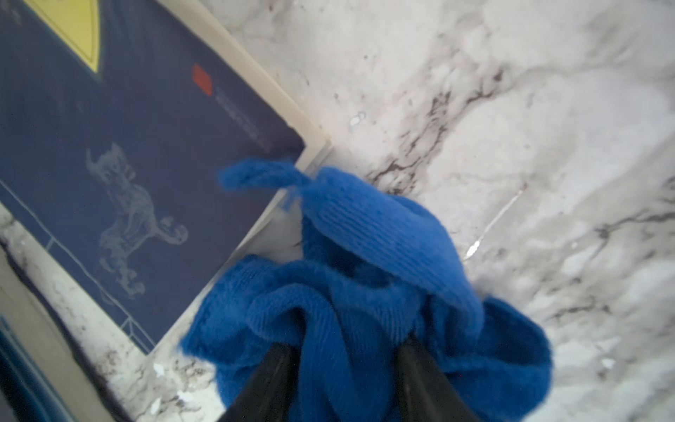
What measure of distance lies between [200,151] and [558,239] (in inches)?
5.45

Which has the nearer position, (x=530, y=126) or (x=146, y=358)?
(x=530, y=126)

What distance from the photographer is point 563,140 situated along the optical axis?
8.3 centimetres

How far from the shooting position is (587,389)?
94mm

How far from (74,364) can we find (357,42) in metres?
0.195

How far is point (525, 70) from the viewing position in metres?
0.082

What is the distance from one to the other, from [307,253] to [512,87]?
0.092 metres

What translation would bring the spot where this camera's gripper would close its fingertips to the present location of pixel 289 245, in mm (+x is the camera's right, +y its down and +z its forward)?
(-21, -36, 5)

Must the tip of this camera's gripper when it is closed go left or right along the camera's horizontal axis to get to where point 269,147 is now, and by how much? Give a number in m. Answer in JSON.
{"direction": "left", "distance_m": 0.027}

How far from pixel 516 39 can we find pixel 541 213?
58 millimetres

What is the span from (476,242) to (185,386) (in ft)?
0.501

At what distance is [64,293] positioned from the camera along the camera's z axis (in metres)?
0.121

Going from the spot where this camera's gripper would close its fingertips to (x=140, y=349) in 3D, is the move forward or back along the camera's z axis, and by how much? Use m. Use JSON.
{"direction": "forward", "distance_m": 0.023}

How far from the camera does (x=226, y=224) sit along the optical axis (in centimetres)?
9.5

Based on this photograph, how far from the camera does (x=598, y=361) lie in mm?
92

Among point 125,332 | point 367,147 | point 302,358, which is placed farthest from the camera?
point 125,332

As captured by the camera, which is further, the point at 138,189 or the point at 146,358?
the point at 146,358

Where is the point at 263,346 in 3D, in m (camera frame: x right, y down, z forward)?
(-0.028, 0.047, 0.087)

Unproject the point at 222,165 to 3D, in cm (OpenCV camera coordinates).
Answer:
(-4.4, -1.6, 9.0)

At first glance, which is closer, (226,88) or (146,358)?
(226,88)

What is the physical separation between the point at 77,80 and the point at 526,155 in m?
0.171

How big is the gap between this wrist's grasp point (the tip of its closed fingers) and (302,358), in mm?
27

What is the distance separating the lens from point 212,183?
92 millimetres

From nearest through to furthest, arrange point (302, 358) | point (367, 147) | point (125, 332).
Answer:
point (302, 358), point (367, 147), point (125, 332)

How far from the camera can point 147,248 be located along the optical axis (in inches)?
4.07

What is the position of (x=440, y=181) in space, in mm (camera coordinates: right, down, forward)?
(39, -10, 91)

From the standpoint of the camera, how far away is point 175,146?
91 millimetres
